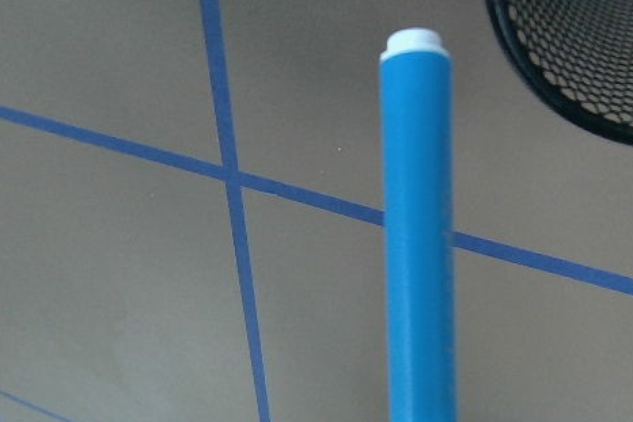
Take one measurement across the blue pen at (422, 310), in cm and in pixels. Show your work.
Real size ≈ 1.3 cm
Edge pixels: (387, 311), (452, 310)
Apparent size = √((452 - 387)² + (311 - 310)²) = 65 px
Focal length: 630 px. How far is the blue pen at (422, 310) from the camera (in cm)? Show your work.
Depth = focal length · real size / apparent size = 630 · 1.3 / 65 = 12.6 cm
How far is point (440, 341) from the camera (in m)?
0.127
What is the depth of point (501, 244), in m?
0.316
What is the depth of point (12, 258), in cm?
50.4
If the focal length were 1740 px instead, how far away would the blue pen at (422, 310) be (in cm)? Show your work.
Depth = focal length · real size / apparent size = 1740 · 1.3 / 65 = 34.8 cm
